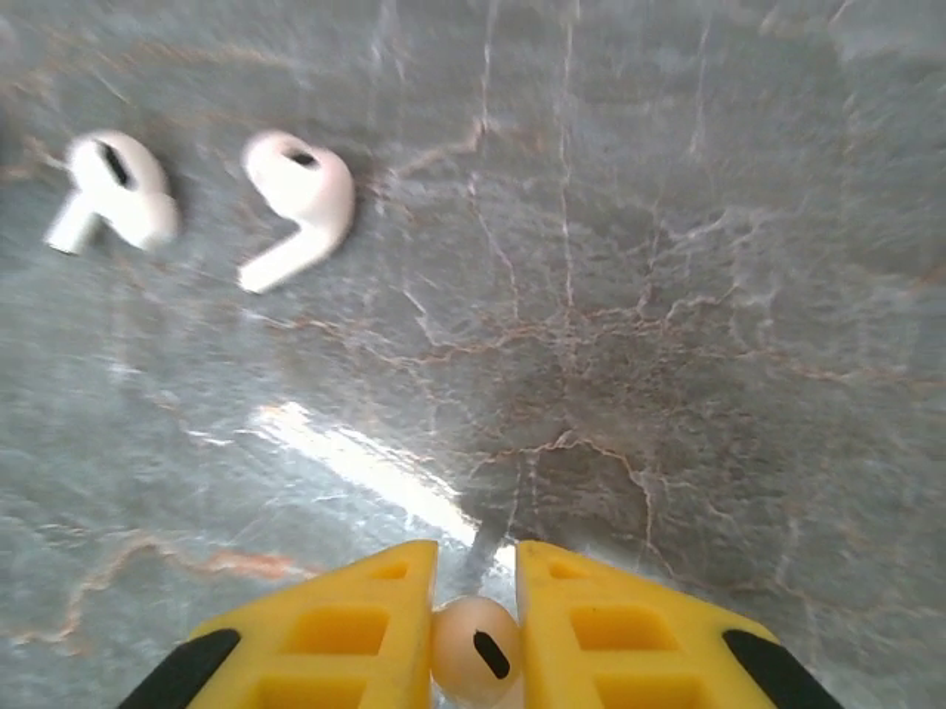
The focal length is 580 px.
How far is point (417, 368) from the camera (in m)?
0.114
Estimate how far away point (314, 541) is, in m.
0.126
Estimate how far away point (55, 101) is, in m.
0.128
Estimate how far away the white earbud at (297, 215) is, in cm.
10.8
